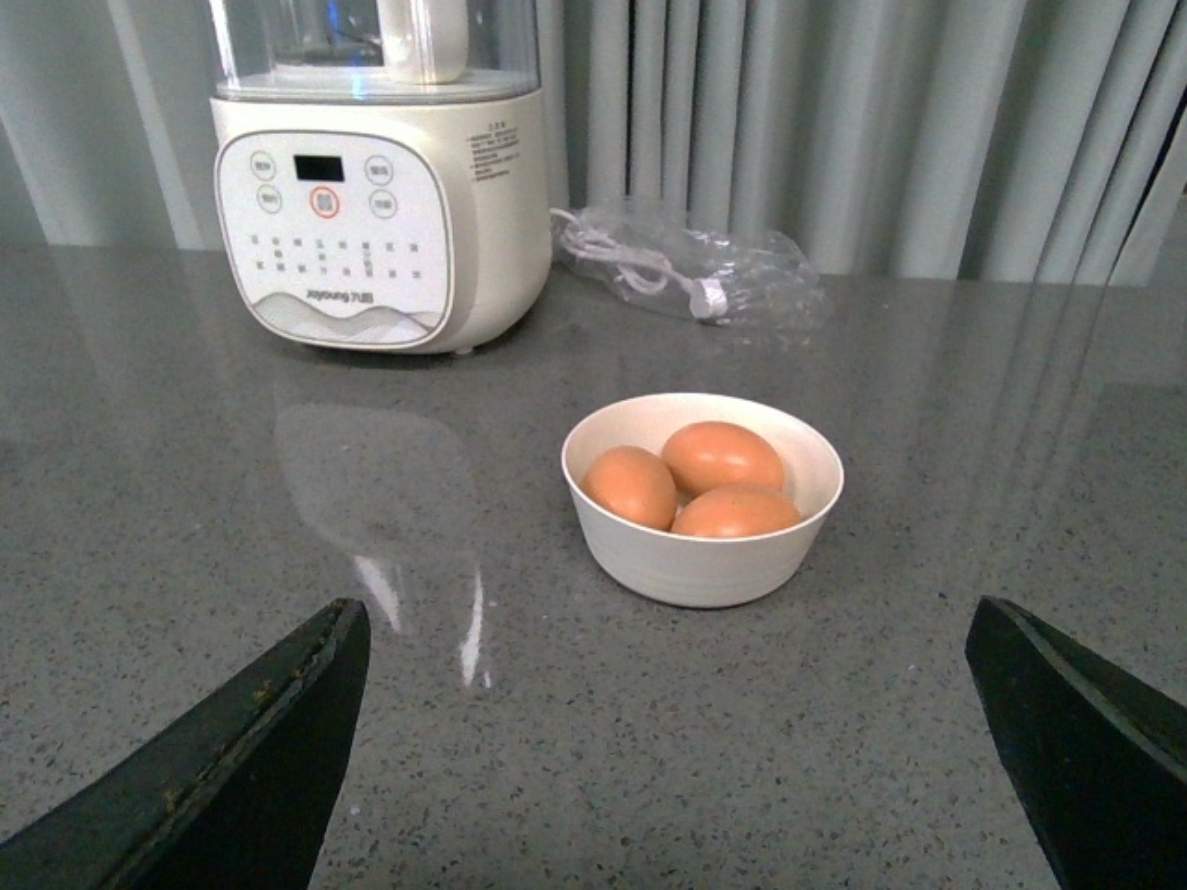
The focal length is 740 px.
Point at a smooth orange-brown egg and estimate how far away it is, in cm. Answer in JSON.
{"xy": [707, 455], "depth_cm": 33.4}
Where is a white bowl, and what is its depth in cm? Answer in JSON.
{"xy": [701, 573], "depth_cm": 28.0}
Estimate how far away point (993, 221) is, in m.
0.69
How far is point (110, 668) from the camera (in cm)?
27.1
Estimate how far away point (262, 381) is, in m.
0.49
